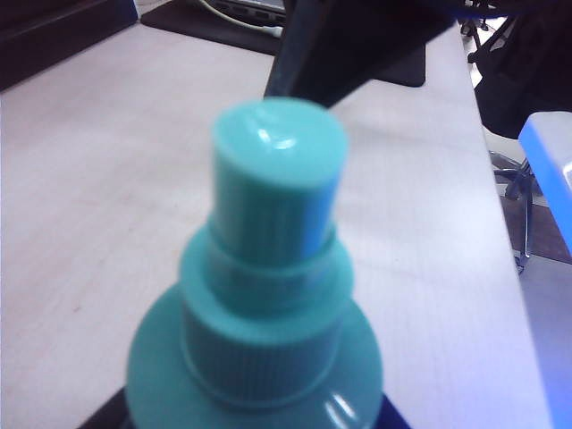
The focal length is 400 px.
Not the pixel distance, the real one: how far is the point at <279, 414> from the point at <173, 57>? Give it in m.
Around 0.322 meters
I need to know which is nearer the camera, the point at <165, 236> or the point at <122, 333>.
The point at <122, 333>
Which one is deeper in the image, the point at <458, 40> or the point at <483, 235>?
The point at <458, 40>
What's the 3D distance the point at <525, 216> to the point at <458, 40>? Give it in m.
Around 0.881 meters
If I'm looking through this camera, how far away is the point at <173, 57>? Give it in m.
Around 0.331 meters
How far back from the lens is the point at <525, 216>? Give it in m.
Around 1.164 meters
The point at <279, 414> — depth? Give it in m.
Around 0.070 meters
